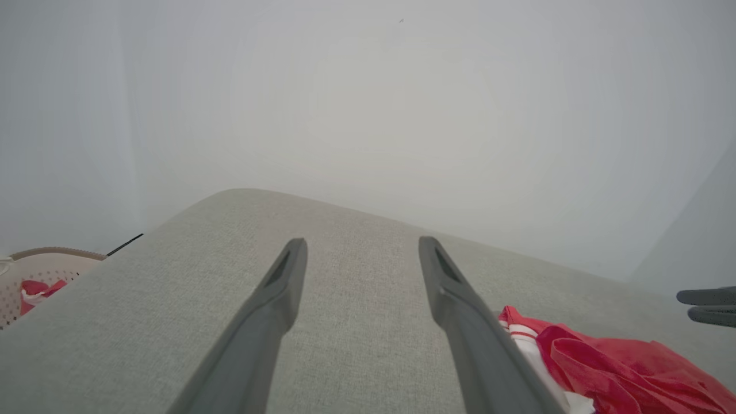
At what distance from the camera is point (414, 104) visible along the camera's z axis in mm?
572

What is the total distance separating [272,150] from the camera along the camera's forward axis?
64.9cm

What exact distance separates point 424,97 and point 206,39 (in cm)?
44.6

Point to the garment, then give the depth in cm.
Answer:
(609, 363), 20.8 cm

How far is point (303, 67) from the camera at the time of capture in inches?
22.06

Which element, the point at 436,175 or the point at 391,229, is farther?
the point at 436,175

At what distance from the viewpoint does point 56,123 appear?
0.518 m

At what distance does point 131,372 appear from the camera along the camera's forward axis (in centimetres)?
20.7

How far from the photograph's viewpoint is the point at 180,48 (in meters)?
0.564

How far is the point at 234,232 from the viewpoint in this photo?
1.231ft

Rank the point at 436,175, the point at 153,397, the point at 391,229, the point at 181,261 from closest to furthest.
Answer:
the point at 153,397, the point at 181,261, the point at 391,229, the point at 436,175

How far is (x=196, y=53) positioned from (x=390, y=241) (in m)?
0.542

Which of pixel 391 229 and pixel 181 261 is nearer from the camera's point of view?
pixel 181 261

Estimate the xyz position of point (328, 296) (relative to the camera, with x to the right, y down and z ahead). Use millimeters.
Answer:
(-39, 102, 298)

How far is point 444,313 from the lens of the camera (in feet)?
0.251

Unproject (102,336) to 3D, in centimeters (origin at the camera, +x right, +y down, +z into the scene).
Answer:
(-21.8, 11.4, 22.5)

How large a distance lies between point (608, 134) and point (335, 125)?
564 mm

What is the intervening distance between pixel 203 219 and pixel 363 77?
1.265ft
